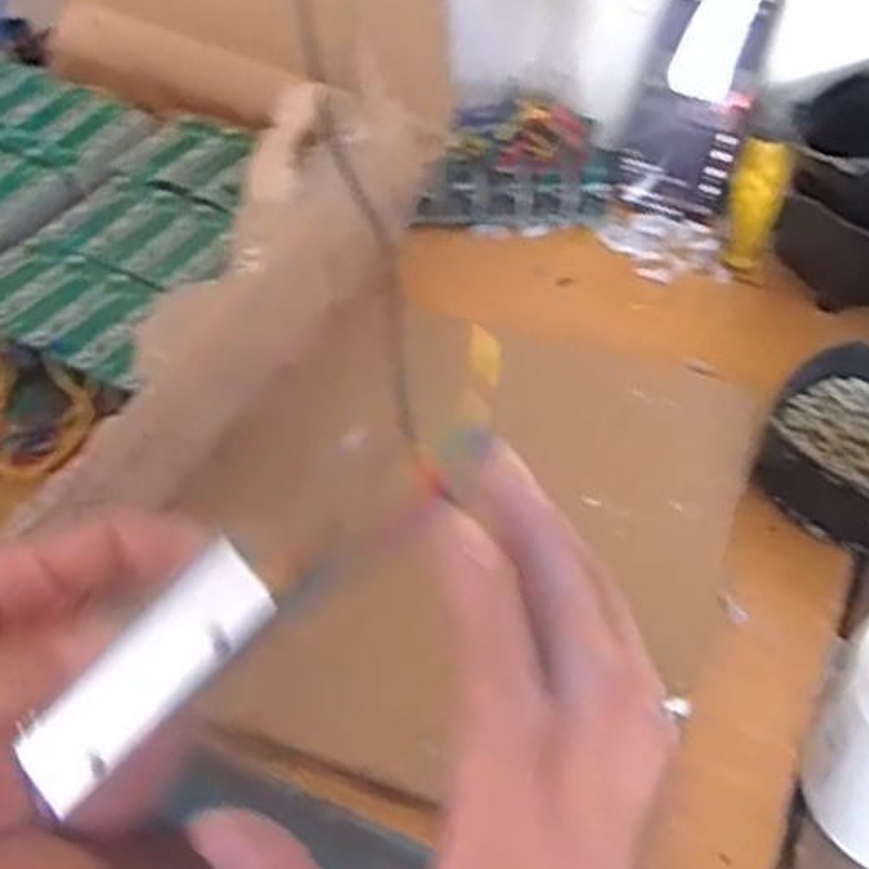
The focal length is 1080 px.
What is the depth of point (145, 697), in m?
0.270
